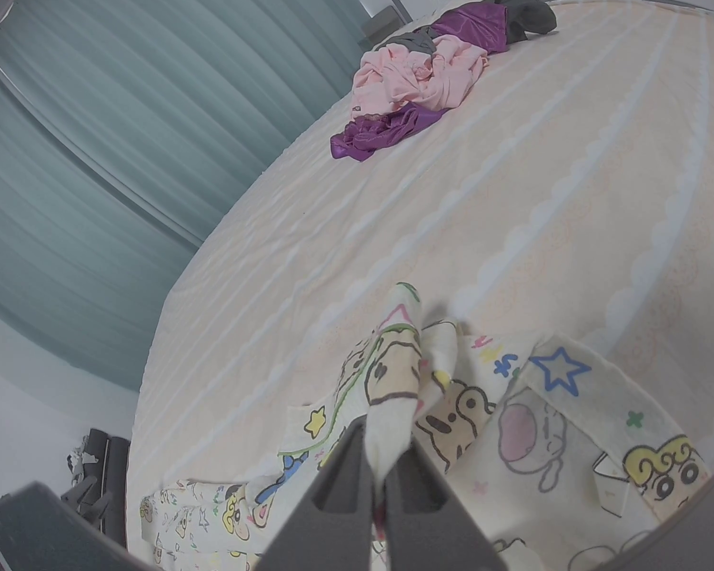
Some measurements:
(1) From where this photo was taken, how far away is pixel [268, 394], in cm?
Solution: roughly 21.8 cm
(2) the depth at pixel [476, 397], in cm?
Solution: roughly 10.1 cm
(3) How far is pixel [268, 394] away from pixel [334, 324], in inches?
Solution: roughly 3.8 in
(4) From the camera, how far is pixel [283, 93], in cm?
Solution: roughly 117.2 cm
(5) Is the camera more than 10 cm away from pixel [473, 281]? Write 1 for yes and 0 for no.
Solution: 1
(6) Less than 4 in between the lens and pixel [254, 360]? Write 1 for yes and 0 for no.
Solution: 0
